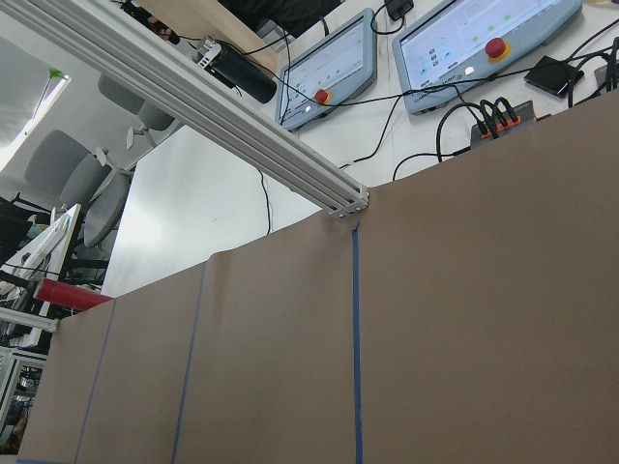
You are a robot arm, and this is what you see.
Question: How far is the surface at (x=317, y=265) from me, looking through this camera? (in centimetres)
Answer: 69.8 centimetres

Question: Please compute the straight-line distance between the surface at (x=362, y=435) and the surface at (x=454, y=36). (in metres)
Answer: 0.668 metres

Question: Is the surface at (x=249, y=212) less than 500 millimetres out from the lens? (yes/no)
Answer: No

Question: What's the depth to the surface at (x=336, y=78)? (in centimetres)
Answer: 99.6 centimetres

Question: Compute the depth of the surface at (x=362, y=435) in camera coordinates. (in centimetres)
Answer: 53.6 centimetres

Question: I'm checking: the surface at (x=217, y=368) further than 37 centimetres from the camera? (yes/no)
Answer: Yes

